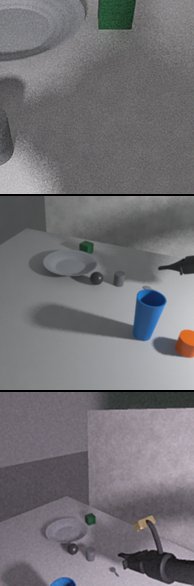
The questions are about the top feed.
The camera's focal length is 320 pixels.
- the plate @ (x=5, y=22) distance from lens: 0.409 m
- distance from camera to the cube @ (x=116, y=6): 0.391 m
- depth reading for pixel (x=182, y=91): 0.334 m
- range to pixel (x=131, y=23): 0.408 m
